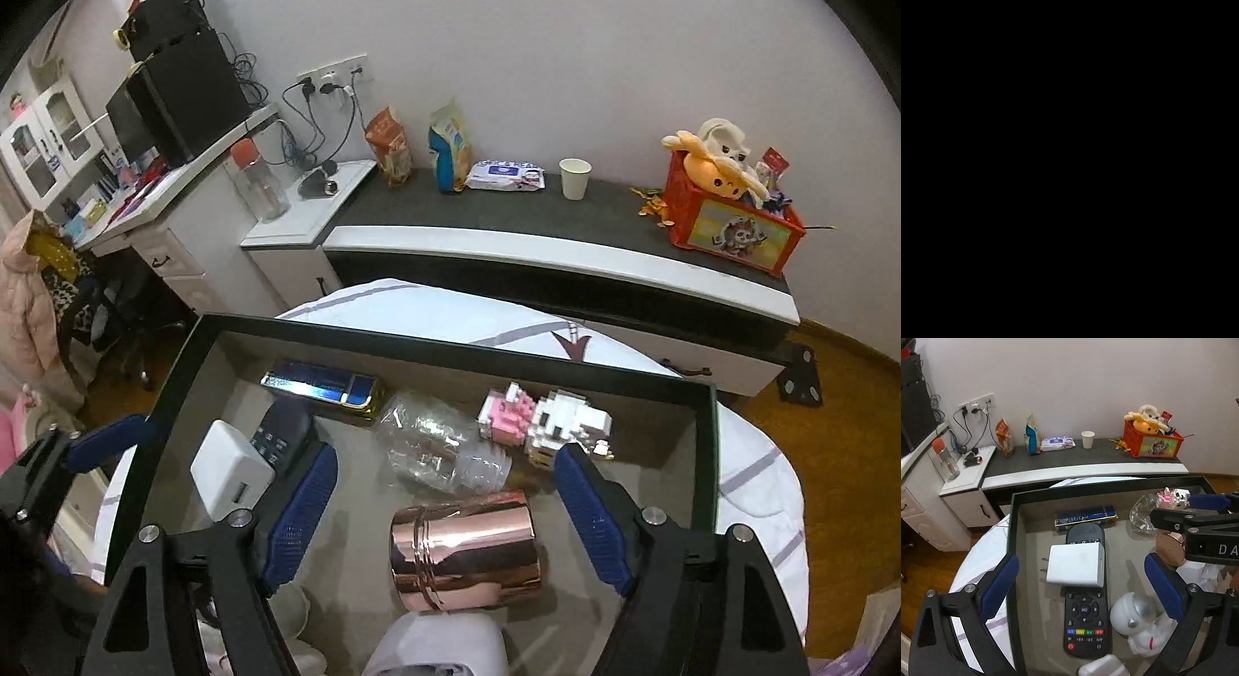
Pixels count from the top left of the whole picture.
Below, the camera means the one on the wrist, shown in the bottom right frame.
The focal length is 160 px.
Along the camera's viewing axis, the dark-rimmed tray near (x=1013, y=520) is 6.3 inches out.
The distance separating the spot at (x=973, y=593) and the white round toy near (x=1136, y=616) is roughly 4.6 inches.
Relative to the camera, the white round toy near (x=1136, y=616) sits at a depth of 3.8 inches.
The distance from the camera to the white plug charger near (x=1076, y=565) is 5.3 inches.
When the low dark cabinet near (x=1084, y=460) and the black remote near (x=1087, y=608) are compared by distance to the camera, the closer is the black remote.
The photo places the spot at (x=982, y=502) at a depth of 31.0 inches.
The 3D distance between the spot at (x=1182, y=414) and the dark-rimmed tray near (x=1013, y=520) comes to 49.8 inches.
